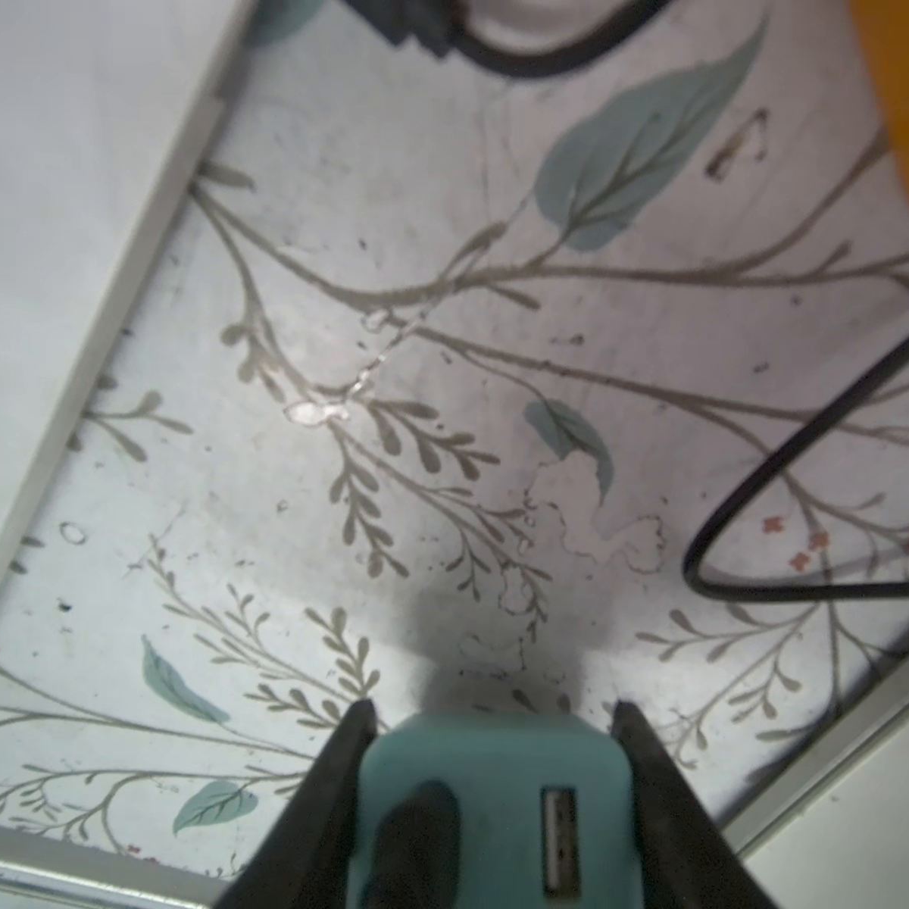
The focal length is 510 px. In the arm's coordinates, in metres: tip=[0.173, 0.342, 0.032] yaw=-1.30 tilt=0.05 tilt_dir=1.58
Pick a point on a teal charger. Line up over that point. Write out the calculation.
Teal charger: at (538, 778)
Spot straight below the gripper: (501, 657)
Gap right in the image ~ 0.007 m
Gap up in the image ~ 0.017 m, ignoring height (the point only appears below the landing spot because of the viewpoint)
Image right, in the arm's axes = (cos(yaw), sin(yaw)) = (cos(-1.30), sin(-1.30)) = (0.267, -0.964)
Image up, in the arm's axes = (-sin(yaw), cos(yaw)) = (0.964, 0.267)
Move = gap right * image right + gap up * image up = 0.007 * (0.267, -0.964) + 0.017 * (0.964, 0.267) = (0.018, -0.002) m
New position = tip + move = (0.173, 0.342) + (0.018, -0.002) = (0.191, 0.340) m
Length of the move = sqrt(0.018**2 + (-0.002)**2) = 0.018 m
Lined up before the move (within 0.02 m)? 0.018 < 0.02, so yes
